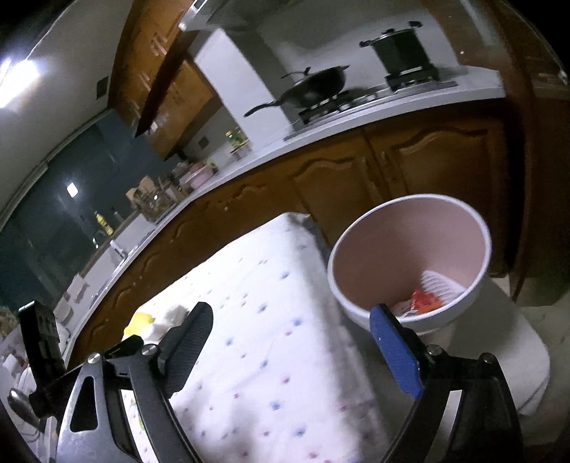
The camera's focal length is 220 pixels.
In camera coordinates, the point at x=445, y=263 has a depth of 0.297m.
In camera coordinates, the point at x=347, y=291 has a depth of 0.277m.
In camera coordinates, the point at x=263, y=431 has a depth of 0.160m.
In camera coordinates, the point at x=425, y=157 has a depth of 0.531m.
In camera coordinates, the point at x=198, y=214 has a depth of 1.598m.
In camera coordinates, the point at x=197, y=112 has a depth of 1.212m.
